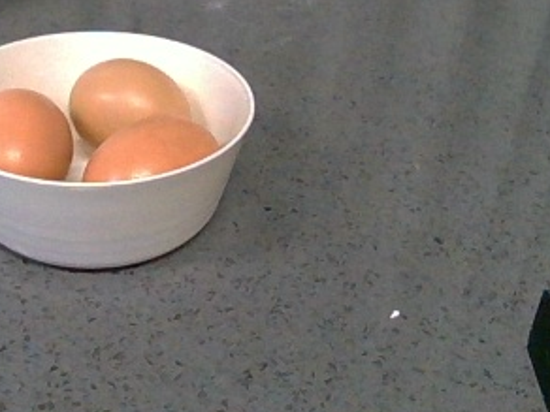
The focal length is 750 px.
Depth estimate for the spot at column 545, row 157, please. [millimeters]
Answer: 366 mm
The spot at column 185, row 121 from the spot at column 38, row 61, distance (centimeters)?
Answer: 8.1 cm
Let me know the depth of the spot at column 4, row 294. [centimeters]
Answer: 25.0 cm
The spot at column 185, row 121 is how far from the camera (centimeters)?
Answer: 27.7 cm
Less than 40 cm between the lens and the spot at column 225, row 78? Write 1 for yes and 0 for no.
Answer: 1
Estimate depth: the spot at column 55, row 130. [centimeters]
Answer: 27.3 cm
